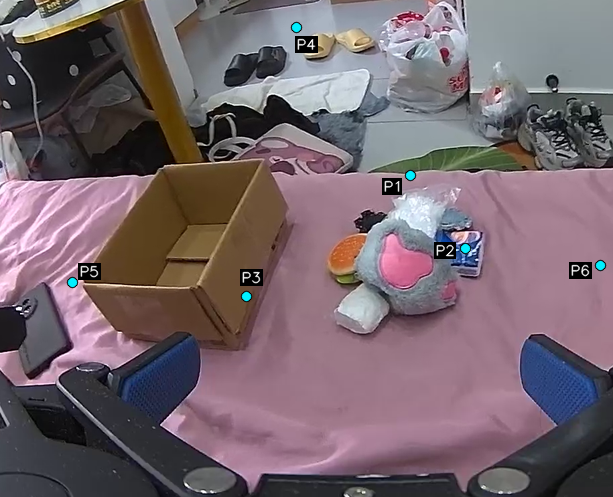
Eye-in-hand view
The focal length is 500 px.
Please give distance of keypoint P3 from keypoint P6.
approximately 351mm

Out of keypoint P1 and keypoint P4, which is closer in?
keypoint P1

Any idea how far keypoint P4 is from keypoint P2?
approximately 2203mm

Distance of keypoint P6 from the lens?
approximately 429mm

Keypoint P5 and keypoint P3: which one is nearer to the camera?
keypoint P3

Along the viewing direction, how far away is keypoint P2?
approximately 481mm

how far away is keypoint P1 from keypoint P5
approximately 472mm

